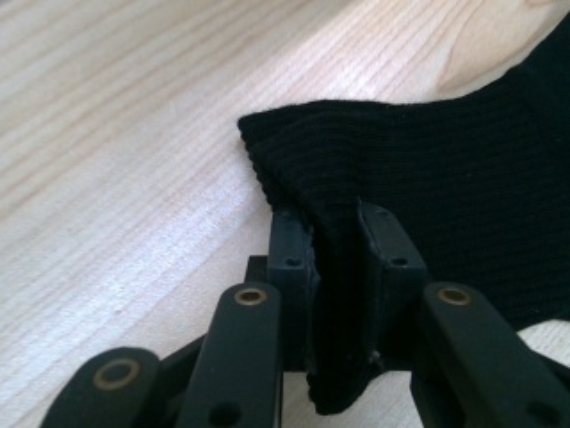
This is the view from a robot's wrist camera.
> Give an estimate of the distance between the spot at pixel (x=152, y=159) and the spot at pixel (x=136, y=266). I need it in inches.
1.3 in
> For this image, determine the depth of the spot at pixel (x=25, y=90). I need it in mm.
121 mm
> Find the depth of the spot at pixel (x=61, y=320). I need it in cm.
10.9 cm
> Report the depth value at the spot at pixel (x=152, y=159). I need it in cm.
12.1 cm
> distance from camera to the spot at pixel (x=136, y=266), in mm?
114 mm
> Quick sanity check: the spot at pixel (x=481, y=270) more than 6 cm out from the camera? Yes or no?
yes
